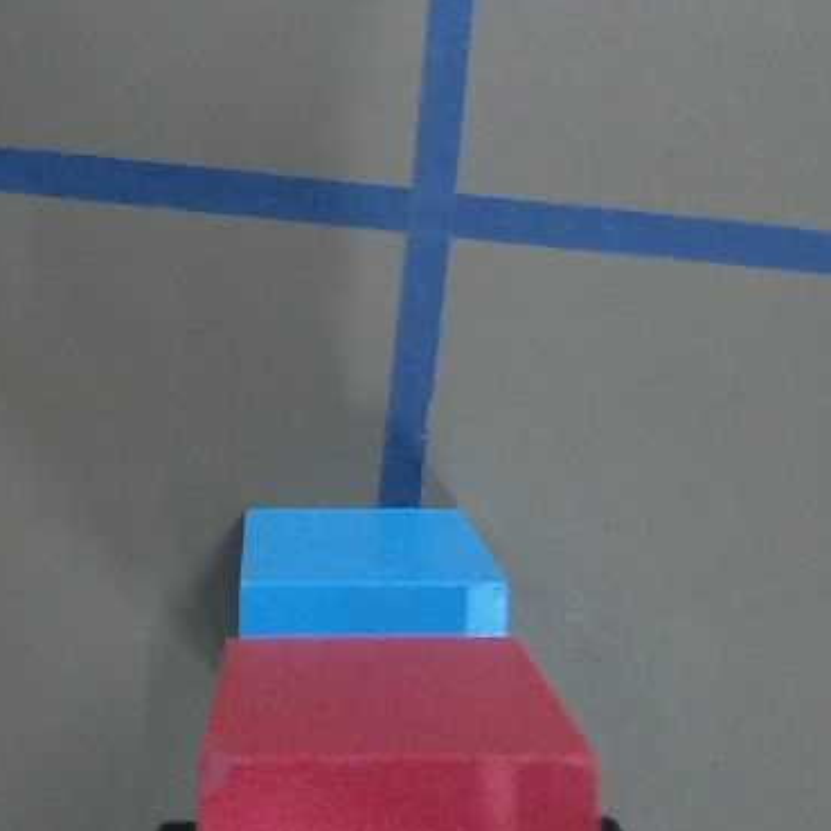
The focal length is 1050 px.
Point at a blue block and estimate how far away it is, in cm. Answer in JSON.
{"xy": [325, 570], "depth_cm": 19.8}
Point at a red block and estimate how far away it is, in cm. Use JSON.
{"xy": [406, 739], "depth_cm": 14.4}
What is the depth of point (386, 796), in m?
0.14
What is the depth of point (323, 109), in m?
0.23
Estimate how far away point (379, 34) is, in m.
0.23
